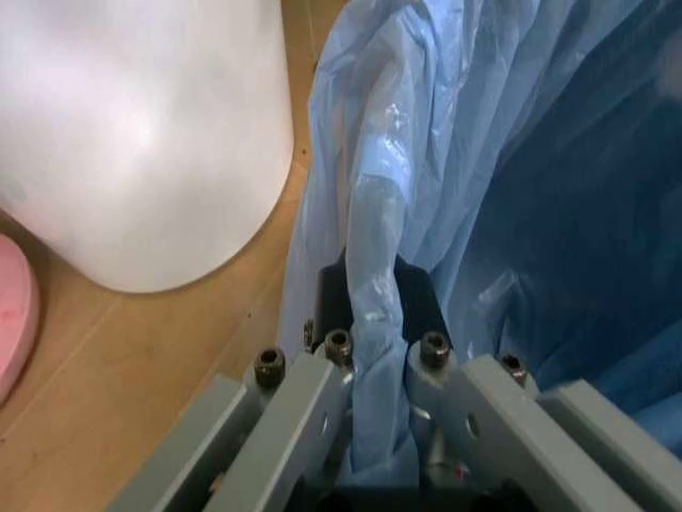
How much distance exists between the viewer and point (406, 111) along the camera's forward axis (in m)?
0.096

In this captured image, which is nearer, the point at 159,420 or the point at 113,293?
the point at 159,420

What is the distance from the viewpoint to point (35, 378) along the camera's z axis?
0.398 meters

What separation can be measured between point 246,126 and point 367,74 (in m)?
0.262

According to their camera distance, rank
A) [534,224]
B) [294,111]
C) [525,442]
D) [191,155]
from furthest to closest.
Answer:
[294,111]
[191,155]
[534,224]
[525,442]

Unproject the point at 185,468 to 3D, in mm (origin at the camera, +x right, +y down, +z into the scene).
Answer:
(-29, 30, 66)

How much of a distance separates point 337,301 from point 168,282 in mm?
366

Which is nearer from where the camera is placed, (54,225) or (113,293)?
(54,225)

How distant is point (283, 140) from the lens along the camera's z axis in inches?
17.30

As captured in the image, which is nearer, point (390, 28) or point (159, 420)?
point (390, 28)

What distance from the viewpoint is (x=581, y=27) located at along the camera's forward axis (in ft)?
0.486

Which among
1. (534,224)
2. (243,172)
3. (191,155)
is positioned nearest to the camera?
(534,224)

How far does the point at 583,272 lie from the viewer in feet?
0.746

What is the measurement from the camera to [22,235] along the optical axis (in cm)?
46.9

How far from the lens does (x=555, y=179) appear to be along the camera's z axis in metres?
0.208

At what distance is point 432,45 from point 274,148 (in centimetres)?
33.2

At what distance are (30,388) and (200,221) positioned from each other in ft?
0.810

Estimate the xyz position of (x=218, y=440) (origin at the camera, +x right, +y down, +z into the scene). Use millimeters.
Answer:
(-26, 29, 75)

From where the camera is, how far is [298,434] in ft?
0.228

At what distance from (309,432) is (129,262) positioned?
374mm

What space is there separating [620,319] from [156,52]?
334 millimetres

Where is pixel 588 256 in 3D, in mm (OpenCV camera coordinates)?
(160, -1, 221)

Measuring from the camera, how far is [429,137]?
121 mm
